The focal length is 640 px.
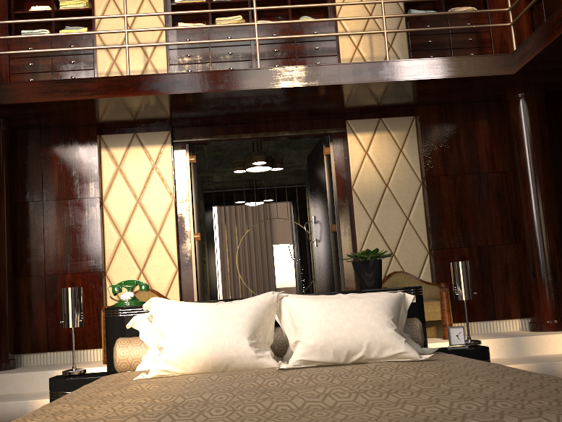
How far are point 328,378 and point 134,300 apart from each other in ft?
4.86

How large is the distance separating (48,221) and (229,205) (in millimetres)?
2516

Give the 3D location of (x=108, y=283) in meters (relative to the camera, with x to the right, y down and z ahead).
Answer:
(-1.41, 0.59, 5.20)

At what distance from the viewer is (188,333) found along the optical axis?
230 cm

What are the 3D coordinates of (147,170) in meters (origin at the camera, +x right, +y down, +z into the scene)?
(-1.12, -0.34, 5.35)

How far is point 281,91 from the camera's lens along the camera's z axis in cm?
484

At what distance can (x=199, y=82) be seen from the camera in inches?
186

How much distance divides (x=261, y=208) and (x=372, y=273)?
4.21m

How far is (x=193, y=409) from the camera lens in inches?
56.7

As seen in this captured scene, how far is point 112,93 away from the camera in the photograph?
4682 mm

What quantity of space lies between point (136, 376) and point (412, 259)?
11.0ft

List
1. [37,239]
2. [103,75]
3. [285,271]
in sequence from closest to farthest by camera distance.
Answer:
[37,239] < [103,75] < [285,271]

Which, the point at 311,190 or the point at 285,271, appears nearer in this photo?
the point at 311,190

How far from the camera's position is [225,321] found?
233cm

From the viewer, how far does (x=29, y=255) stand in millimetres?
5102

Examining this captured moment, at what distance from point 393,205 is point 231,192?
95.1 inches

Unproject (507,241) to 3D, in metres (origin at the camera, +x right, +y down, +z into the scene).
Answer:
(1.87, 0.25, 5.37)

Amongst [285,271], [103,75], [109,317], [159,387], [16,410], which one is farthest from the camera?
[285,271]

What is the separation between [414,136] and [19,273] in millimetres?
3472

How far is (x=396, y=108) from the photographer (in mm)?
5531

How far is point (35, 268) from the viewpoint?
5090 mm

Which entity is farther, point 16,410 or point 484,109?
point 484,109

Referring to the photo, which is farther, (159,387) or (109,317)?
(109,317)
